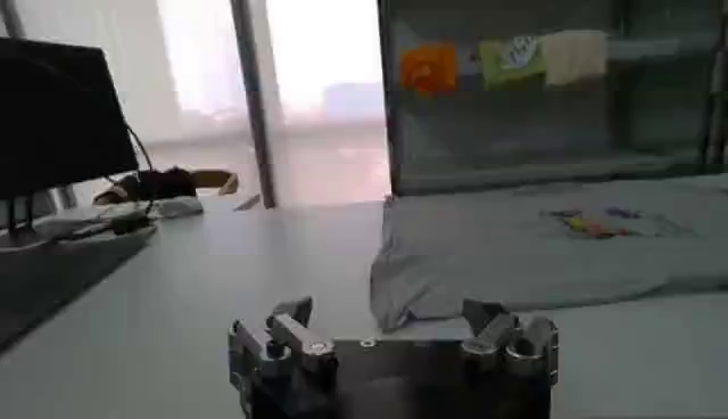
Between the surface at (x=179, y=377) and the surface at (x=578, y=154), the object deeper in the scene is the surface at (x=578, y=154).
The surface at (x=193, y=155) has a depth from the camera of 7 feet.
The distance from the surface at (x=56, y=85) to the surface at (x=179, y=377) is 3 feet.
